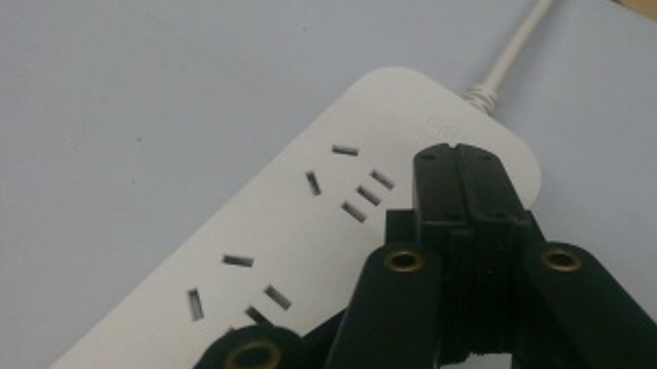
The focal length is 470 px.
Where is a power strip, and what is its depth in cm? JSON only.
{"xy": [265, 268], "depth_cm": 11.9}
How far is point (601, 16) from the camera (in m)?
0.227
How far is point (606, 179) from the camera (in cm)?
18.3
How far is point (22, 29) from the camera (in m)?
0.182
